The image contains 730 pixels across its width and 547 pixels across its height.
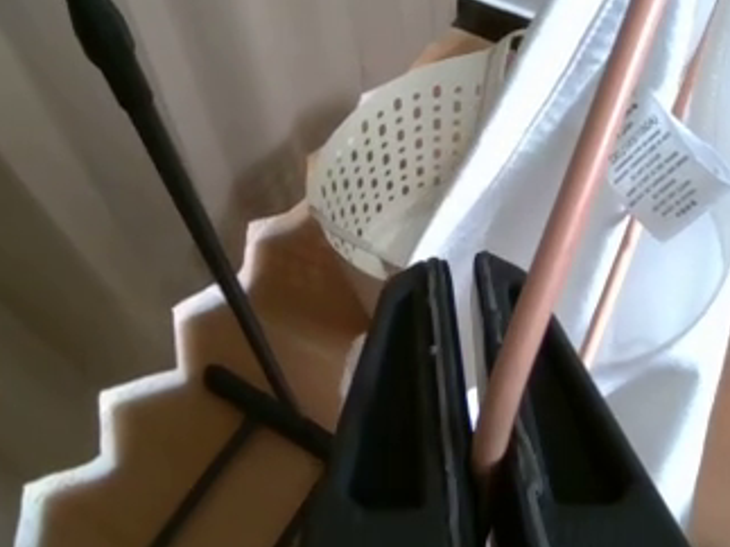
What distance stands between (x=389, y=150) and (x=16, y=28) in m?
0.586

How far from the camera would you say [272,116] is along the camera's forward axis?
4.050ft

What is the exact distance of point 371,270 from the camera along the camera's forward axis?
97.0cm

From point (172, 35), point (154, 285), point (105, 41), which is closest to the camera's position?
point (105, 41)

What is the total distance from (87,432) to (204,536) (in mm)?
255

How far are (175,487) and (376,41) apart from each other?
874 mm

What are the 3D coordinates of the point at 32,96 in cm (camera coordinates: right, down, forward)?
(-37.2, -19.8, 85.5)

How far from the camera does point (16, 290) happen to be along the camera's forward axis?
0.967 meters

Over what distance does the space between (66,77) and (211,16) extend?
0.729 feet

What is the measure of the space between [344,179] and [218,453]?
48.5 centimetres

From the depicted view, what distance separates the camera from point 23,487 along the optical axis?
1116 millimetres

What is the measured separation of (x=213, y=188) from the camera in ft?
3.855

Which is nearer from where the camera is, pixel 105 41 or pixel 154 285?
pixel 105 41

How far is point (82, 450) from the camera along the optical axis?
3.856 ft

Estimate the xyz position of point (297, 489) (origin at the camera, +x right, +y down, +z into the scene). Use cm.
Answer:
(-10.6, 33.9, 114.1)

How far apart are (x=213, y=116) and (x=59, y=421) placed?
0.513 m

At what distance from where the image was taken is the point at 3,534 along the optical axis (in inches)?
42.48

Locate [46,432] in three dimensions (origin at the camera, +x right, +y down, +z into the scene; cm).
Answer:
(-47.1, 23.7, 109.8)

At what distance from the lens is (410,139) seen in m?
1.232

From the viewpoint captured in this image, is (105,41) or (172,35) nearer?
(105,41)

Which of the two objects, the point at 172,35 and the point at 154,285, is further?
the point at 154,285

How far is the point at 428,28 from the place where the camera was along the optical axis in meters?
1.562

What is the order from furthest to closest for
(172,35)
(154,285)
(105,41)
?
(154,285) → (172,35) → (105,41)
